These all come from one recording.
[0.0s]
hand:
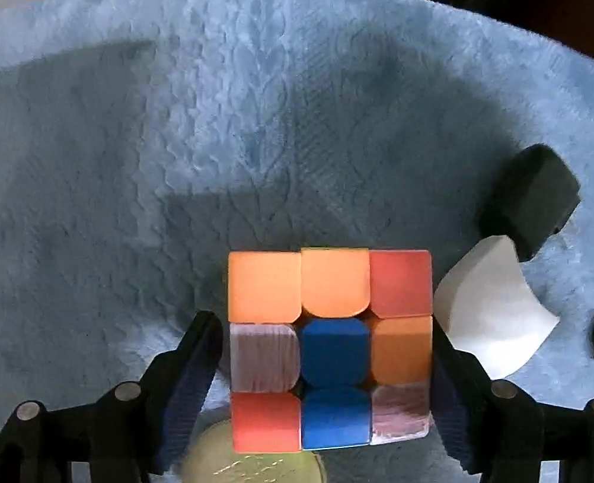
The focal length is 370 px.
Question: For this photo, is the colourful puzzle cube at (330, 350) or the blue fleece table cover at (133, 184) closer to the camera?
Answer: The colourful puzzle cube.

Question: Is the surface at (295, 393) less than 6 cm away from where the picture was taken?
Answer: No.

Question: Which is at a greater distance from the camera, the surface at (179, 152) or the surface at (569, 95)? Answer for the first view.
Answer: The surface at (569, 95).

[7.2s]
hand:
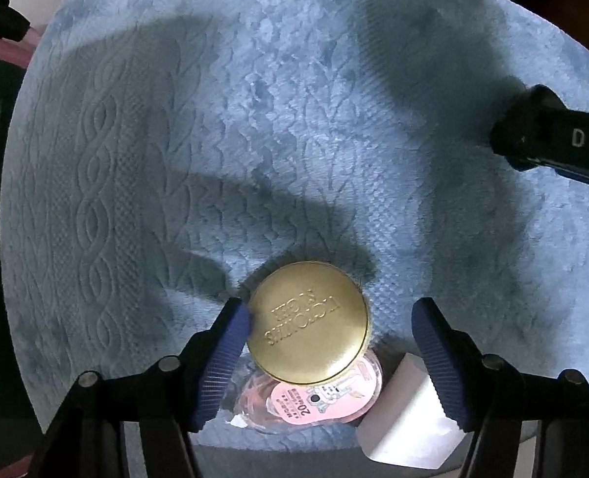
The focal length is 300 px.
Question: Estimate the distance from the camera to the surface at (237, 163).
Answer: About 13.4 cm.

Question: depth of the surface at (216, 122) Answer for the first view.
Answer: About 14.6 cm.

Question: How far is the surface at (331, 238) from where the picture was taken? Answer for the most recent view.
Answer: About 13.8 cm.

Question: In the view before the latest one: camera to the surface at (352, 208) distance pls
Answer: About 14.8 cm.

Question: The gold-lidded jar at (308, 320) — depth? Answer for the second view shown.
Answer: About 11.8 cm.

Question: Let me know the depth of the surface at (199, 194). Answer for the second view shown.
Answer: About 13.4 cm.

